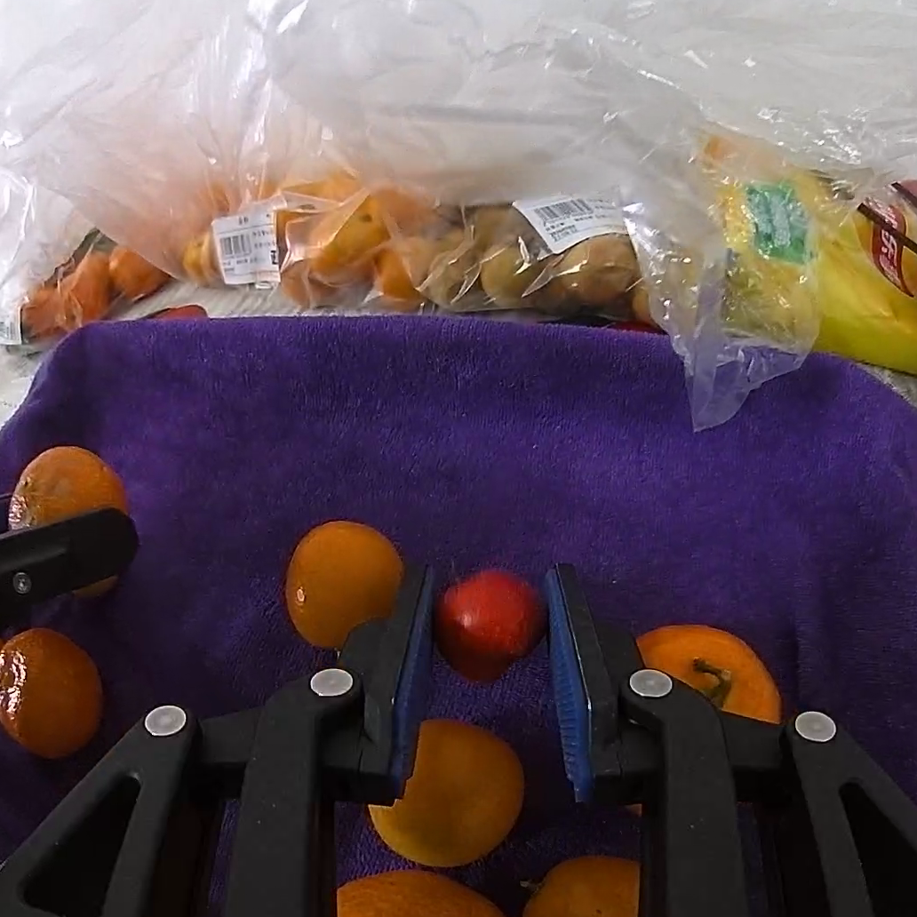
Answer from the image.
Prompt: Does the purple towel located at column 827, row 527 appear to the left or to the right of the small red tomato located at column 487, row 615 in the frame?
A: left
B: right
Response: B

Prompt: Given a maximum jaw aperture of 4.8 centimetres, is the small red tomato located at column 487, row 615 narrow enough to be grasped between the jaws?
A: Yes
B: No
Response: A

